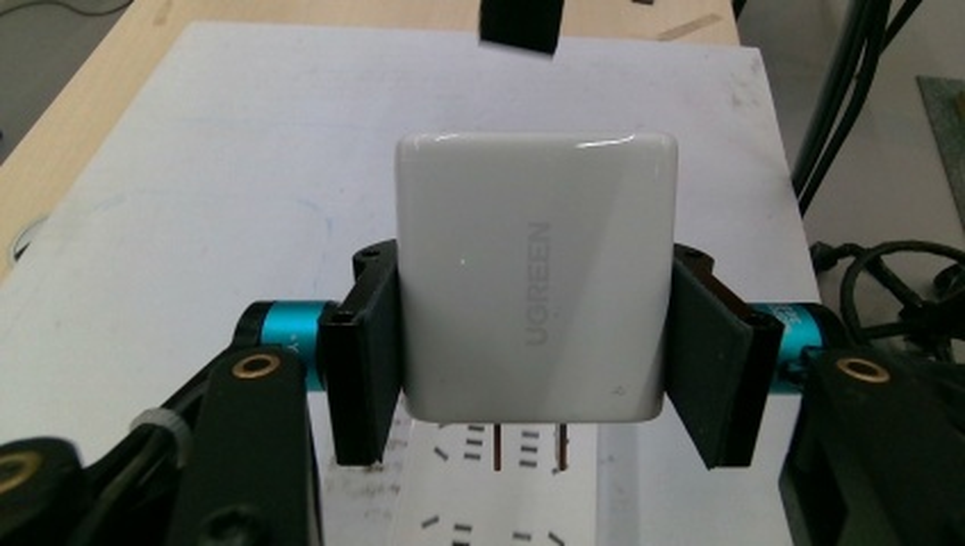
Q1. Rebuilding this photo as paper cutout layers, should the power strip @ <524, 506> be placed in front of the white charger block @ <538, 210>?
a) no
b) yes
A1. a

Q2. Reading the picture as a north-up map, is the power strip @ <524, 506> further north than the white charger block @ <538, 210>?
a) yes
b) no
A2. b

Q3. If a ripple spread out evenly in all directions from the camera, which object would it pass first, the white charger block @ <538, 210> or the power strip @ <524, 506>?
a) the power strip
b) the white charger block
A3. b

